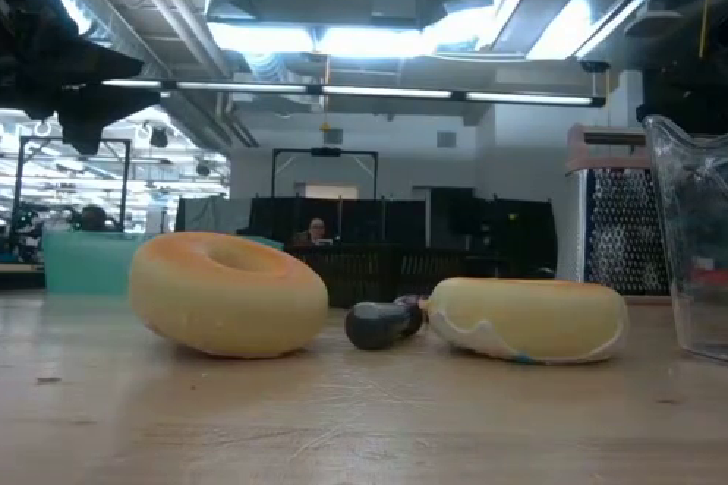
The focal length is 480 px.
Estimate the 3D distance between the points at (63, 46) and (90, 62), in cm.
2.6
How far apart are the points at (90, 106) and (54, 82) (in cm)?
5.8
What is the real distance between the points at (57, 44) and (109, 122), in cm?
7.6
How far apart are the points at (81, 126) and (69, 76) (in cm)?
6.6
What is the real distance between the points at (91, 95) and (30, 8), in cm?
8.1
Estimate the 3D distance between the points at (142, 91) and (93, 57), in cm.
5.7
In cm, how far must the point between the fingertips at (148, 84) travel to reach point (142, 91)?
2.3
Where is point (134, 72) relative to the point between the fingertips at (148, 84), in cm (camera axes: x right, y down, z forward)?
-0.1, -0.3, -2.5
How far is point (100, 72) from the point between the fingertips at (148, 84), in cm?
4.3
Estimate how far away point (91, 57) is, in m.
0.385
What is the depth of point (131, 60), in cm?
39.6
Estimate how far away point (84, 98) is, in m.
0.437
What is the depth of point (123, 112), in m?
0.432
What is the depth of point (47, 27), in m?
0.373
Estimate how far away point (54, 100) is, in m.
0.423
